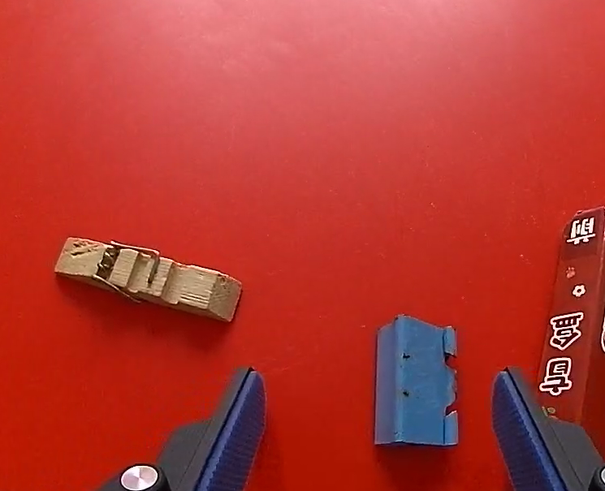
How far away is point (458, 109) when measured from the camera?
0.551 feet

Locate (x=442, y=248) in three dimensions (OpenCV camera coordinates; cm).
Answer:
(4.1, 0.1, 14.4)

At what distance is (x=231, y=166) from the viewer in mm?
158

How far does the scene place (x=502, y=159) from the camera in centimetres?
15.9

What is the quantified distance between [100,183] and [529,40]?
0.18 meters

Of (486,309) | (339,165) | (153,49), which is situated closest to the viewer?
(486,309)

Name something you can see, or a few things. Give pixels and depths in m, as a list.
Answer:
- red table [291,50]: 0.181 m
- wooden block [147,272]: 0.134 m

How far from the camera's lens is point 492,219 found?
0.486ft

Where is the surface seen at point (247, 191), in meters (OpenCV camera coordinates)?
(-0.017, -0.017, 0.153)

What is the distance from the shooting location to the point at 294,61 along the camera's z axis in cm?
17.9

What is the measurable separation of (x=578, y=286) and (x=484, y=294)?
0.03 meters

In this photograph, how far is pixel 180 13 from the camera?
0.19 m

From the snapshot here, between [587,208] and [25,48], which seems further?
[25,48]

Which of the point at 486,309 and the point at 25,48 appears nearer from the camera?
the point at 486,309

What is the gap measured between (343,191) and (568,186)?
0.259 feet

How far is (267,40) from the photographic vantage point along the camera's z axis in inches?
7.24

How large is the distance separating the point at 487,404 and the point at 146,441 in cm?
9.2

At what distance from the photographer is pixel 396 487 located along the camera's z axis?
11.5cm
